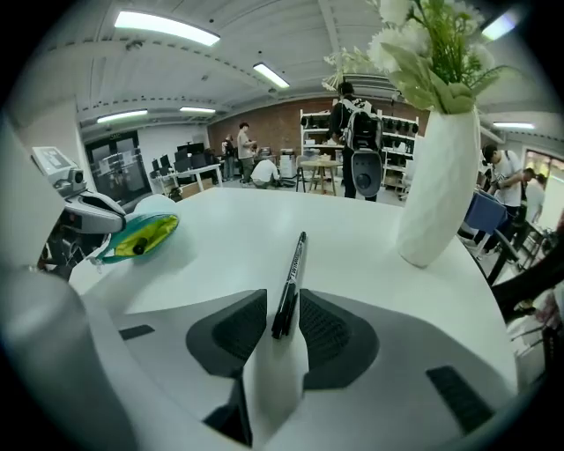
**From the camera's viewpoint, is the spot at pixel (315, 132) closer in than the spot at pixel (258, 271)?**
No.

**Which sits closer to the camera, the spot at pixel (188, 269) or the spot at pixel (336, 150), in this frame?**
Between the spot at pixel (188, 269) and the spot at pixel (336, 150), the one that comes first in depth is the spot at pixel (188, 269).

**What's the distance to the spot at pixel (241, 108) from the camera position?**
The distance from the camera to the spot at pixel (241, 108) comes out to 3.82 meters.

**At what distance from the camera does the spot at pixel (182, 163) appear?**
The distance from the camera to the spot at pixel (182, 163) comes out to 2.18 meters.

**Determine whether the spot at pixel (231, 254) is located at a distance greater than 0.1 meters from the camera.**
Yes.

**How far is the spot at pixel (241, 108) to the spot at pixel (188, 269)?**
The distance of the spot at pixel (241, 108) from the spot at pixel (188, 269) is about 5.81 meters.

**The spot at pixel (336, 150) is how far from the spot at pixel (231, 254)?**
The 3D distance between the spot at pixel (231, 254) and the spot at pixel (336, 150) comes to 3.91 meters.

